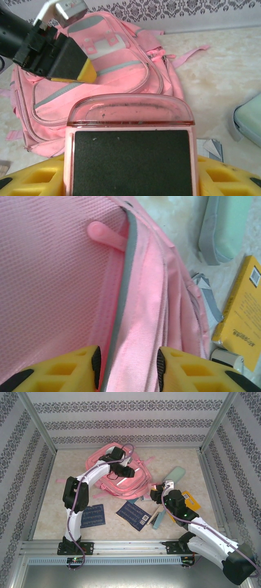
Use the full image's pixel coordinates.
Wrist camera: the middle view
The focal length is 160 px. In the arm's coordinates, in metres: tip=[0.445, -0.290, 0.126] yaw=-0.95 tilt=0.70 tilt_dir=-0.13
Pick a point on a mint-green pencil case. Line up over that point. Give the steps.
Mint-green pencil case: at (228, 225)
Spot straight below the gripper: (82, 327)
Error right in the picture ≈ 0.206 m
Error up in the picture ≈ 0.149 m
Picture right, in the arm's axes = (cos(yaw), sin(yaw)) = (cos(-0.95), sin(-0.95)) = (0.582, -0.813)
Picture up, in the arm's axes = (-sin(yaw), cos(yaw)) = (0.813, 0.582)
Move = error right * picture right + error up * picture up = 0.206 * (0.582, -0.813) + 0.149 * (0.813, 0.582) = (0.241, -0.081) m
Target = tip + move = (0.445, -0.290) + (0.241, -0.081) = (0.686, -0.371) m
Distance to move = sqrt(0.241^2 + (-0.081)^2) = 0.254 m
Lined up before the move (within 0.02 m)? 0.254 >= 0.02, so no
